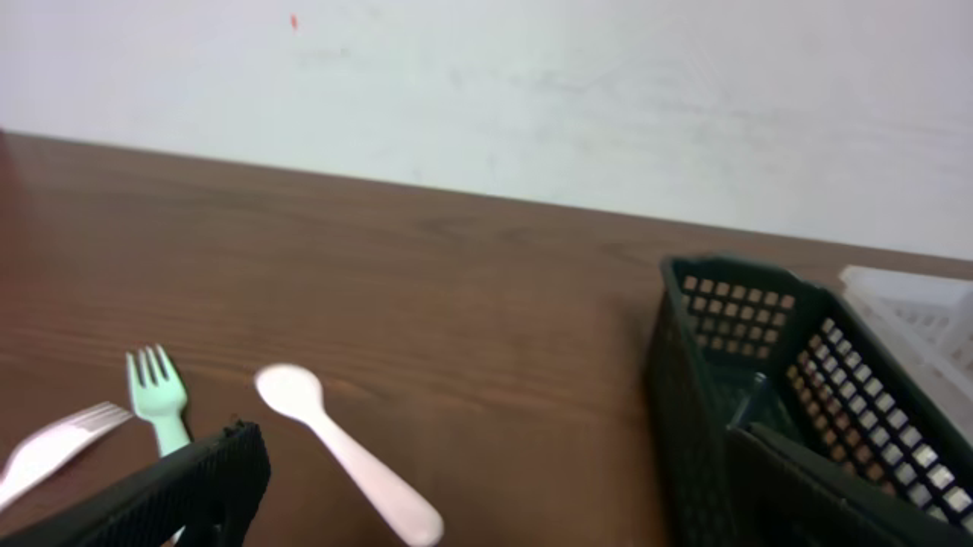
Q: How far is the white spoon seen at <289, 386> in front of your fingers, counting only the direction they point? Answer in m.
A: 0.18 m
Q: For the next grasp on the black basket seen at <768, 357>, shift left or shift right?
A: right
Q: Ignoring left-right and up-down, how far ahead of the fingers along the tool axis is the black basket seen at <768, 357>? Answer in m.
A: 0.24 m
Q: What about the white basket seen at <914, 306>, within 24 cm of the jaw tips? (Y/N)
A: N
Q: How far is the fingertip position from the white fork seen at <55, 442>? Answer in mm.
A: 283 mm
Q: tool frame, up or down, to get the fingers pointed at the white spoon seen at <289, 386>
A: down
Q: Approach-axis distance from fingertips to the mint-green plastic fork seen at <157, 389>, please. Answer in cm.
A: 16 cm
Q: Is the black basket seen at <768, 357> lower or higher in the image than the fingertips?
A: higher
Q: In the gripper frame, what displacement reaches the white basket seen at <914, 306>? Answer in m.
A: 0.32 m right; 0.11 m down; 0.25 m forward
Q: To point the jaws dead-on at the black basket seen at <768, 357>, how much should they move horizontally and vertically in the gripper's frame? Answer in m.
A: 0.21 m right; 0.15 m down
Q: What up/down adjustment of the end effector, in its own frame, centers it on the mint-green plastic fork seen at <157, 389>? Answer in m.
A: 0.12 m down
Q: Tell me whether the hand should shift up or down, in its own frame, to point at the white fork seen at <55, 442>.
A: down
